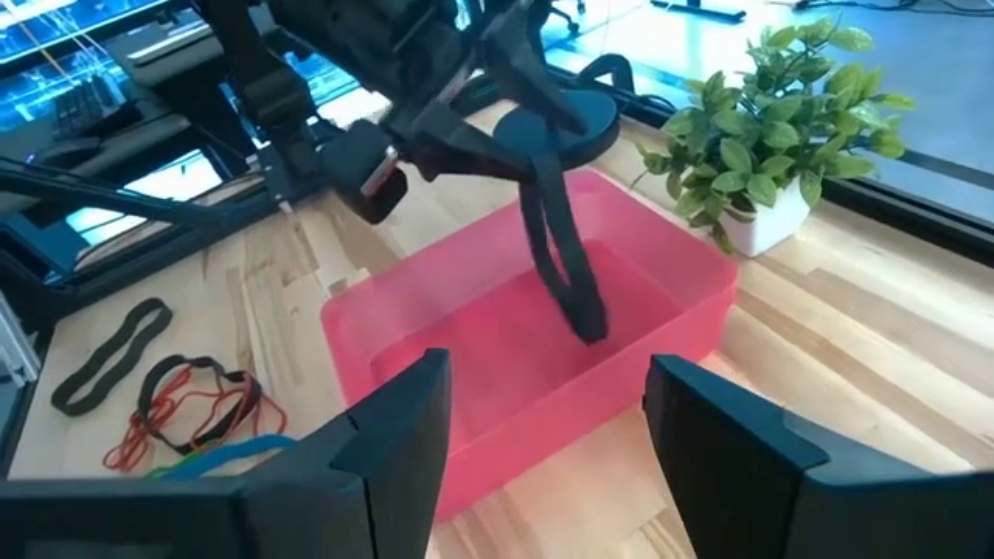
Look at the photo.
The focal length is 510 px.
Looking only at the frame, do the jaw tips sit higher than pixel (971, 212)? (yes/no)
No.
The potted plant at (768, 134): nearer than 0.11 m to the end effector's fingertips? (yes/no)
No
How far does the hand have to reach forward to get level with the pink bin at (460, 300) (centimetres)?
About 32.0 cm, forward only.
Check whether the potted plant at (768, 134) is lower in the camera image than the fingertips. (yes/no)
No.
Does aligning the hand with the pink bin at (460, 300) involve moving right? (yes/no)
No
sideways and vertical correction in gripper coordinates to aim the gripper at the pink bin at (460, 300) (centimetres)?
Go 5.1 cm to the left and 11.9 cm down.
